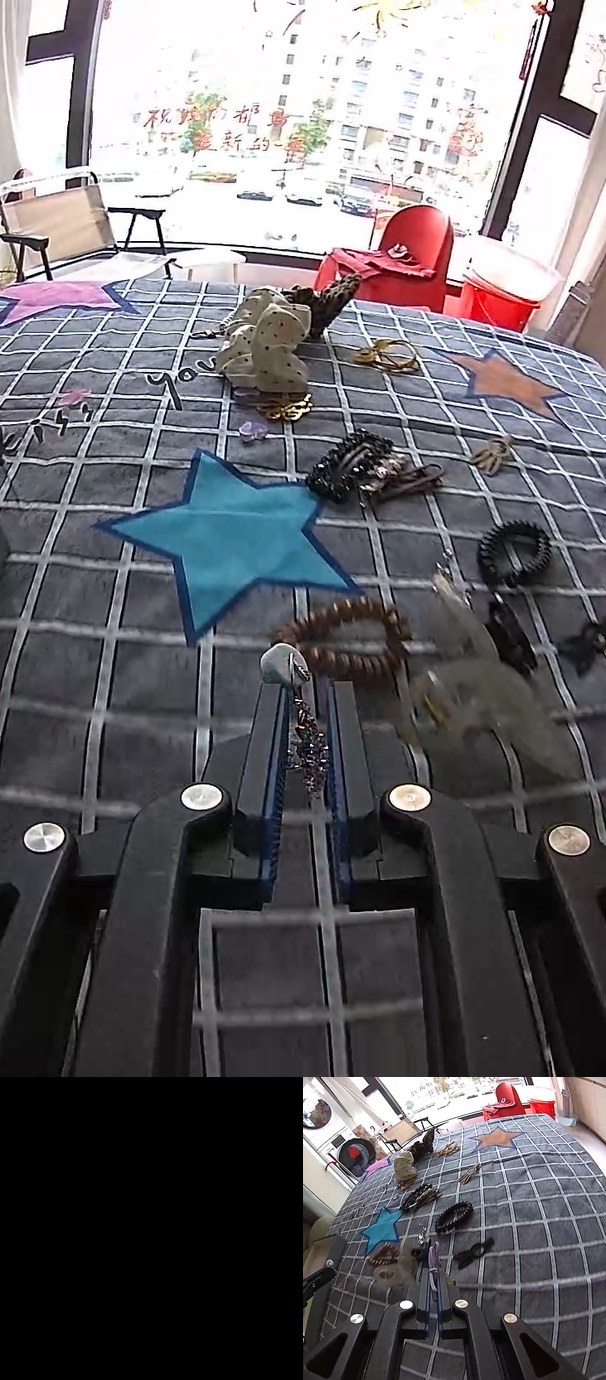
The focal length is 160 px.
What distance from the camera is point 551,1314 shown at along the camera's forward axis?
0.122m

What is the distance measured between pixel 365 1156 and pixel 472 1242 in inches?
77.98

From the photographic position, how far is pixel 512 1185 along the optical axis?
9.37 inches

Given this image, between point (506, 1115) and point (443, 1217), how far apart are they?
1502 mm

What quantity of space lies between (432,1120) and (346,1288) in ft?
7.442

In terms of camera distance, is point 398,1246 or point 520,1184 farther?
point 398,1246

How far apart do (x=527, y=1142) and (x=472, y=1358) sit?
380mm

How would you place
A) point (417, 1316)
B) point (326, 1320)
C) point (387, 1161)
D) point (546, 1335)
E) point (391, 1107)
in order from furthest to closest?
point (391, 1107) → point (387, 1161) → point (326, 1320) → point (546, 1335) → point (417, 1316)

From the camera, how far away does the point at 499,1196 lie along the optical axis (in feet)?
0.769

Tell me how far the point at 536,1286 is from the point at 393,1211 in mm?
292

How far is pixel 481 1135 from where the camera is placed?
38.1 cm

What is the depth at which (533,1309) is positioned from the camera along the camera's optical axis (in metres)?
0.133

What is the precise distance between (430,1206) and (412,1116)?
2.186 meters

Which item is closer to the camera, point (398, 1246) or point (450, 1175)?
point (398, 1246)

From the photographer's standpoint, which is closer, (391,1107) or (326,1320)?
(326,1320)

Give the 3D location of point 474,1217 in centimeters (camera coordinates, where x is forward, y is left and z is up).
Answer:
(22.9, -2.8, 1.5)

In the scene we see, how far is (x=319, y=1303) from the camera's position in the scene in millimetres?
219

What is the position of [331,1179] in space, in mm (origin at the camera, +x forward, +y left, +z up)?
(1004, 1014, 436)

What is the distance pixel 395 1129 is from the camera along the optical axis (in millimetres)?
1447

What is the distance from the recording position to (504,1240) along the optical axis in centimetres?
19.2

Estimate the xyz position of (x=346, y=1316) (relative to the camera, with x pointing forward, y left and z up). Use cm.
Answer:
(20.3, 18.6, -15.7)

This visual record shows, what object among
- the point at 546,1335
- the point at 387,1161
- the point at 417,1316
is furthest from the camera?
the point at 387,1161

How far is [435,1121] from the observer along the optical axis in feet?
6.026
